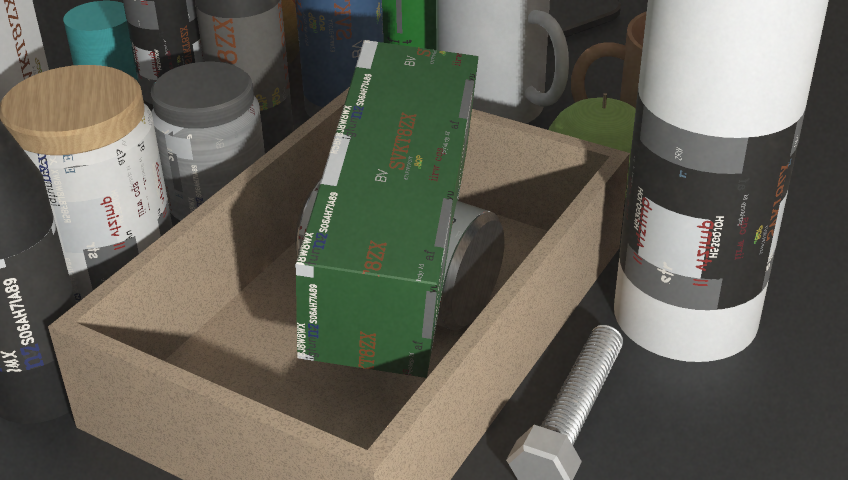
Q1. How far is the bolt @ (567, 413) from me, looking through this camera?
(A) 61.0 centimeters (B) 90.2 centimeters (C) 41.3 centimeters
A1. (A) 61.0 centimeters

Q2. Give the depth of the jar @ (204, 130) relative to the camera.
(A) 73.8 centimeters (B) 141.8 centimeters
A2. (A) 73.8 centimeters

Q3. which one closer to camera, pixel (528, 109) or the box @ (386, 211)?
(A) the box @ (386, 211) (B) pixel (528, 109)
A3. (A) the box @ (386, 211)

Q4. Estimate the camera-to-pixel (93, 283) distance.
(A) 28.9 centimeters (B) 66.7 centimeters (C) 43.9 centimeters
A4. (B) 66.7 centimeters

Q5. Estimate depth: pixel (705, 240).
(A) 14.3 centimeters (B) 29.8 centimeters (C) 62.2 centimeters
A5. (C) 62.2 centimeters

